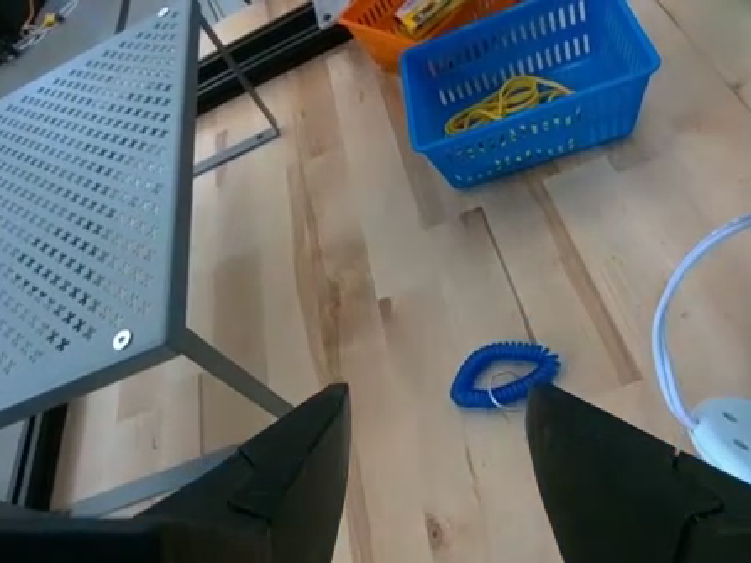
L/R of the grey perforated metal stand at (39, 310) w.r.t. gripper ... left
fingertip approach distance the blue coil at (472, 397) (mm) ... 172
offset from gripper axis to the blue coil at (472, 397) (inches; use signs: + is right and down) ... [1.3, 3.7]
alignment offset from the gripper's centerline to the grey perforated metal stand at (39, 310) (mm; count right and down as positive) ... [-189, 39]
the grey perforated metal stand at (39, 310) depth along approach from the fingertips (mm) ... 158
